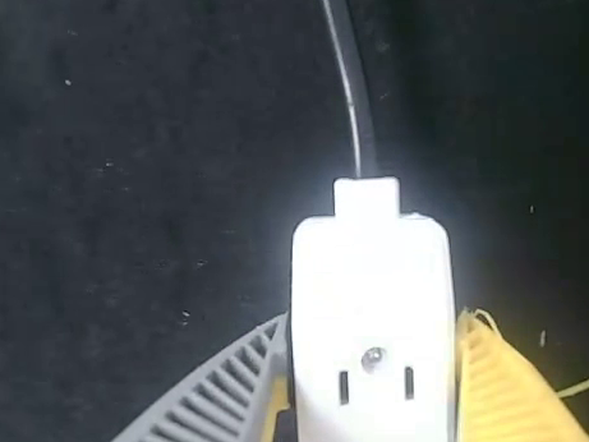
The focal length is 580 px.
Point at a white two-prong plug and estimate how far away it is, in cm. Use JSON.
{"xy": [372, 290], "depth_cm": 10.9}
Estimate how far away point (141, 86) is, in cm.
13.7
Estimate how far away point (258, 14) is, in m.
0.134
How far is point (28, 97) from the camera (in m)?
0.138
